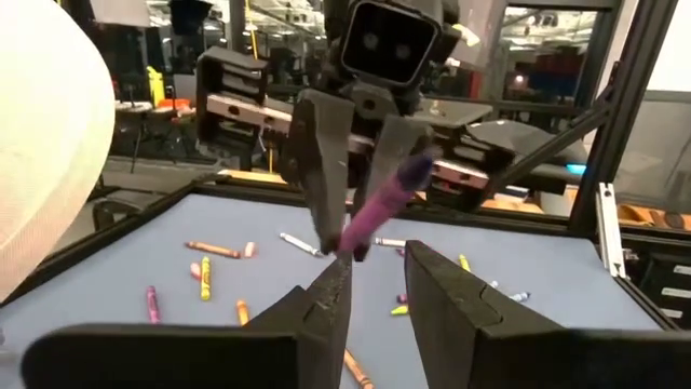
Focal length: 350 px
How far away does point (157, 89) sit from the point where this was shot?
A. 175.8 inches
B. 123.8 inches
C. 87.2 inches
C
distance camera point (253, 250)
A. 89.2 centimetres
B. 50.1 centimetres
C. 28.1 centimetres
B
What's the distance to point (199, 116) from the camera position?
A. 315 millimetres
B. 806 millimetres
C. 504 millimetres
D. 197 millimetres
D
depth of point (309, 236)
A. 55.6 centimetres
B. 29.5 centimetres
A
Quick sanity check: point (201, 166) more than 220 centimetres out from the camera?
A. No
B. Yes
B
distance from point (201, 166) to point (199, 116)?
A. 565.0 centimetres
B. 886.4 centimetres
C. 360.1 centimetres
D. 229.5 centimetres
C
